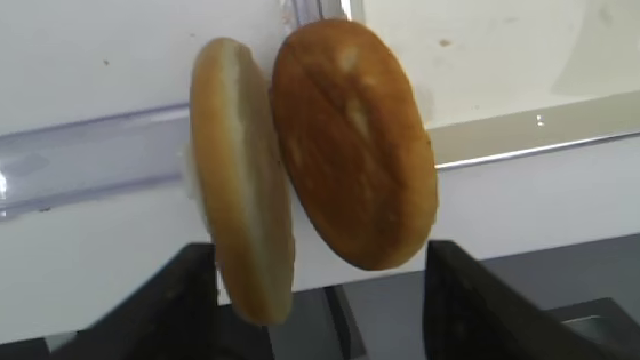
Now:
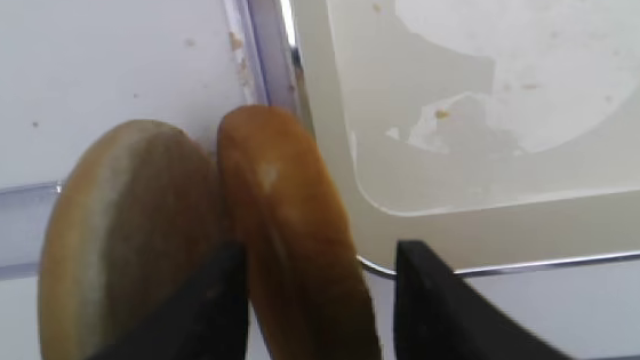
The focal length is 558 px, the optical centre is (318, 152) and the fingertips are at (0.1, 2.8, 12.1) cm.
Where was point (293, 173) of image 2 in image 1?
[368, 54]
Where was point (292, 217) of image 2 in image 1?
[373, 83]
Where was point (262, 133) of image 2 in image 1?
[337, 31]
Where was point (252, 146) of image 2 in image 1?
[330, 42]
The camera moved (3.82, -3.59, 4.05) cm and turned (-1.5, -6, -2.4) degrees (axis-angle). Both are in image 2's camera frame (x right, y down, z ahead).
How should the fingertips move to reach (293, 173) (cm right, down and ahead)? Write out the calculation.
Same point in image 1: (368, 54)
Lens distortion: small
With the camera's turn undone = (368, 54) rotated by (1.5, 6, 2.4) degrees = (433, 41)
Disparity in x = 433 − 293 = 140 px
Pixels from centre = 433 − 318 = 115 px
Depth = (focal length × move right − pixels from centre × move ahead) / disparity = (558 × 3.82 − 115 × 4.05) / 140 = (2131.56 − 465.75) / 140 = 1665.81 / 140 = 11.9 cm
Right of the camera = (x − centre x) × depth / focal length = (293 − 318) × 11.9 / 558 = -0.5 cm
Down from the camera = (y − centre y) × depth / focal length = (173 − 152) × 11.9 / 558 = 0.4 cm
Offset = (right, down, depth) − fingertips = (-0.5, 0.4, 11.9) − (0.1, 2.8, 12.1) = (-0.6, -2.4, -0.2) cm
Is that point where the fingertips would close? no
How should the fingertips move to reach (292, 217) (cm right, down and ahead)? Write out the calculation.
Same point in image 1: (373, 83)
Lens distortion: small
With the camera's turn undone = (373, 83) rotated by (1.5, 6, 2.4) degrees = (436, 71)
Disparity in y = 71 − 217 = -146 px
Pixels from centre = 71 − 152 = -81 px
Depth = (focal length × move down − pixels from centre × move ahead) / disparity = (558 × (-3.59) − (-81) × 4.05) / (-146) = (-2003.22 − (-328.05)) / (-146) = -1675.17 / (-146) = 11.5 cm
Right of the camera = (x − centre x) × depth / focal length = (292 − 318) × 11.5 / 558 = -0.5 cm
Down from the camera = (y − centre y) × depth / focal length = (217 − 152) × 11.5 / 558 = 1.3 cm
Offset = (right, down, depth) − fingertips = (-0.5, 1.3, 11.5) − (0.1, 2.8, 12.1) = (-0.6, -1.5, -0.6) cm
Is that point where the fingertips would close? maybe
